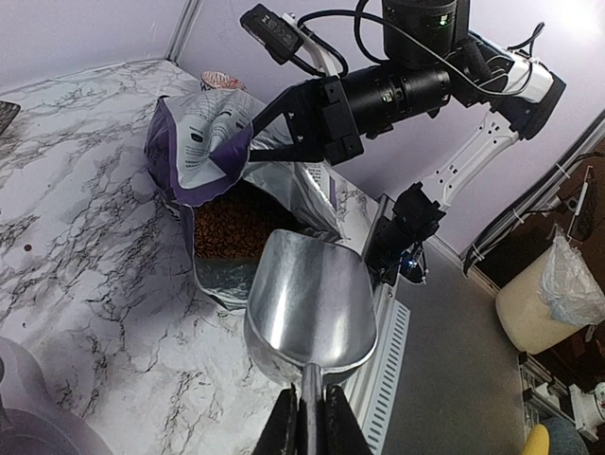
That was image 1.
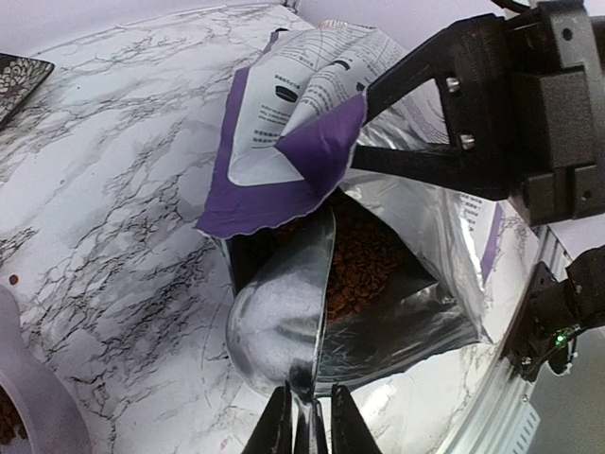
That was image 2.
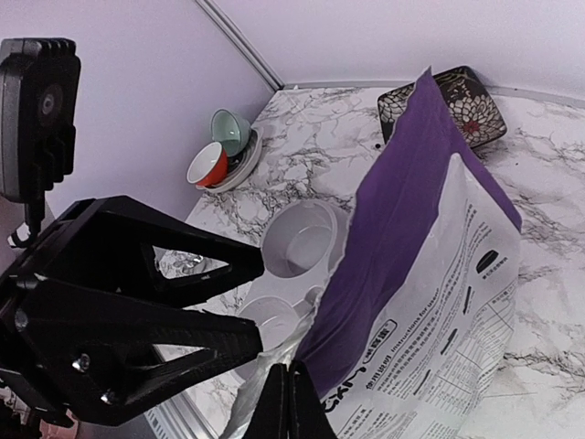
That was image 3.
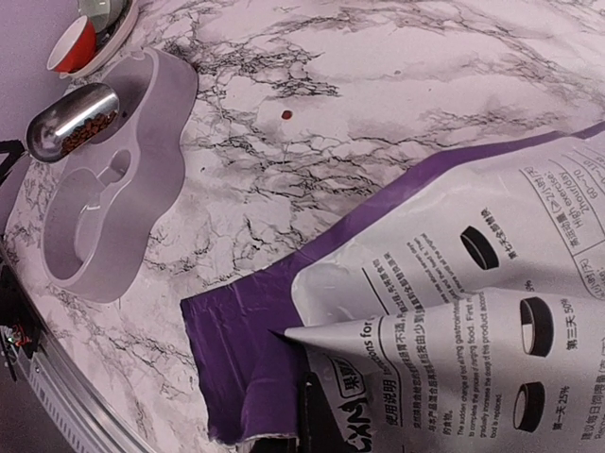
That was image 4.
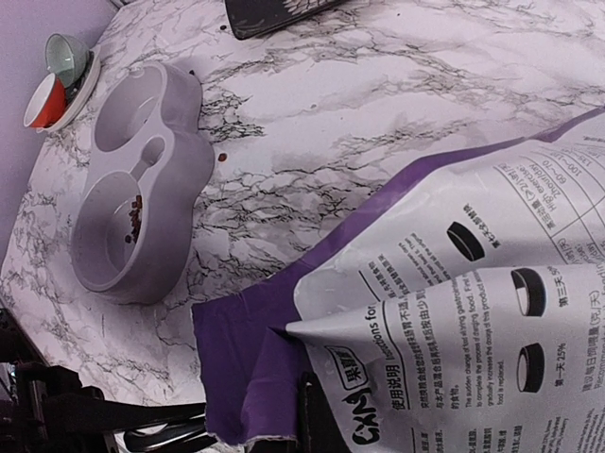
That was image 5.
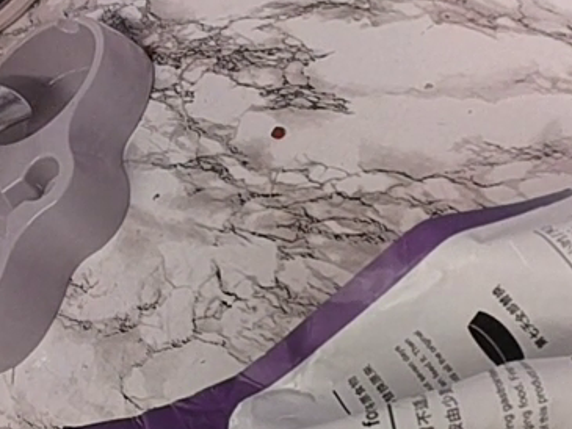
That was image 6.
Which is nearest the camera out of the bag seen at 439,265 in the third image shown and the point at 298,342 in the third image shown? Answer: It looks like the point at 298,342 in the third image shown is nearer.
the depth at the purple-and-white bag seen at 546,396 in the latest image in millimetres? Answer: It's roughly 87 millimetres from the lens.
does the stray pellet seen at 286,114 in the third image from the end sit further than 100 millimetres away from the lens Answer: yes
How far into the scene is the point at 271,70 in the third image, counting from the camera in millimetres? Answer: About 844 millimetres from the camera.
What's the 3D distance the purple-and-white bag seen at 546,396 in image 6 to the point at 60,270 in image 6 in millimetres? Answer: roughly 332 millimetres
